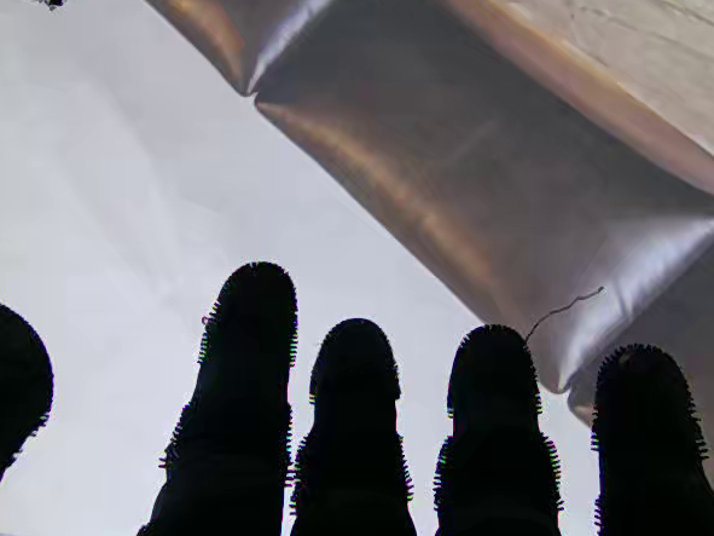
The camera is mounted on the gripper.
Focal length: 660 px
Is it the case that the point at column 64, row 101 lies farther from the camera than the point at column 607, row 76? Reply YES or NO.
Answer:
YES.
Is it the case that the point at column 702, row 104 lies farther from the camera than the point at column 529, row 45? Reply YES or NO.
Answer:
NO.
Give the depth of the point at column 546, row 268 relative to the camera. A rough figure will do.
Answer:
~0.53 m.
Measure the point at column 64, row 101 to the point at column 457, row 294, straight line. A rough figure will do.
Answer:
~0.47 m.
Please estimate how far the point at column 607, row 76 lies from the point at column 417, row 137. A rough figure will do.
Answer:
~0.16 m.
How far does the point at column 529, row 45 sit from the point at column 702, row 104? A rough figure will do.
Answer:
~0.18 m.
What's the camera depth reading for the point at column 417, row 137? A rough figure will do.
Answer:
~0.58 m.
